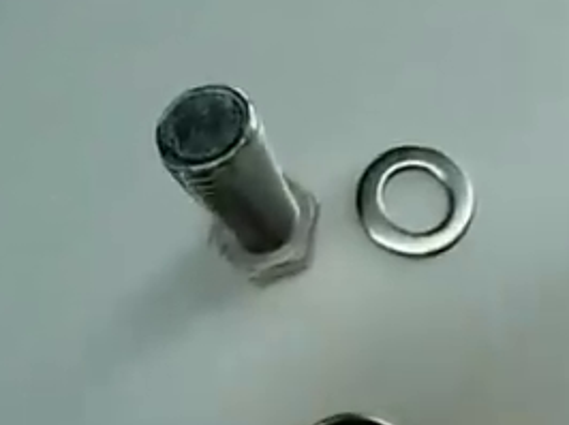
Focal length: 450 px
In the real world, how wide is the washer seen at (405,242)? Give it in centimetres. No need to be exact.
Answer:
Around 4 cm
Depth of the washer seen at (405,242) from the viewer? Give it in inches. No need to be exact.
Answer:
Around 5 in
